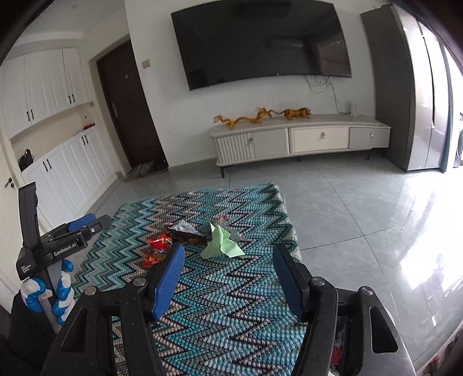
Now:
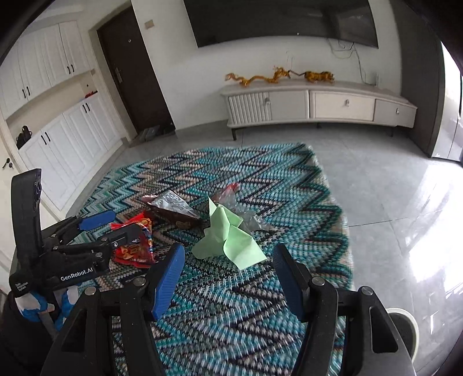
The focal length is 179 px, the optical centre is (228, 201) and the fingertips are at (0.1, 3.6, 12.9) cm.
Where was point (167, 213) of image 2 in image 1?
[183, 233]
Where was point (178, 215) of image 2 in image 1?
[190, 235]
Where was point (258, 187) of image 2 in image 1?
[240, 216]
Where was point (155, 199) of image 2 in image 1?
[173, 225]
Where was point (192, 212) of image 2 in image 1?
[199, 233]
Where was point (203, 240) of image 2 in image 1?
[207, 248]
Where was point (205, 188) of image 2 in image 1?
[205, 218]
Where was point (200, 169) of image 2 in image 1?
[200, 205]
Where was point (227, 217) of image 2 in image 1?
[222, 232]
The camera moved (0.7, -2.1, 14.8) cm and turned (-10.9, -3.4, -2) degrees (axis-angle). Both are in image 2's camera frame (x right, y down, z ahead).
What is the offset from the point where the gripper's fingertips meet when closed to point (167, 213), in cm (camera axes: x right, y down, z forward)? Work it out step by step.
In image 1: (183, 233)
Lens distortion: small
With the camera's turn undone = (183, 233) rotated by (10.9, 3.4, 2) degrees = (194, 197)
Parallax in x = 194 − 167 = 27 px
Pixels from centre = 194 − 228 = -34 px
Depth = (focal length × move right − pixels from centre × move ahead) ÷ parallax = (179 × 0.7 − (-34) × 14.8) ÷ 27 = (125.3 − (-503.2)) ÷ 27 = 628.5 ÷ 27 = 23.3 cm
Right of the camera ≈ -8.3 cm
Down from the camera ≈ 1.6 cm
From the fingertips = (right, down, depth) − fingertips = (-8.3, 1.6, 23.3) − (0.1, 3.6, 12.9) = (-8.4, -2.0, 10.4) cm
Is that point where the fingertips would close? no
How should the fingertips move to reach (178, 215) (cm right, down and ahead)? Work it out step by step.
In image 1: (190, 235)
Lens distortion: small
With the camera's turn undone = (190, 235) rotated by (10.9, 3.4, 2) degrees = (201, 199)
Parallax in x = 201 − 178 = 23 px
Pixels from centre = 201 − 228 = -27 px
Depth = (focal length × move right − pixels from centre × move ahead) ÷ parallax = (179 × 0.7 − (-27) × 14.8) ÷ 23 = (125.3 − (-399.6)) ÷ 23 = 524.9 ÷ 23 = 22.8 cm
Right of the camera ≈ -6.5 cm
Down from the camera ≈ 1.9 cm
From the fingertips = (right, down, depth) − fingertips = (-6.5, 1.9, 22.8) − (0.1, 3.6, 12.9) = (-6.6, -1.7, 9.9) cm
Is that point where the fingertips would close? no
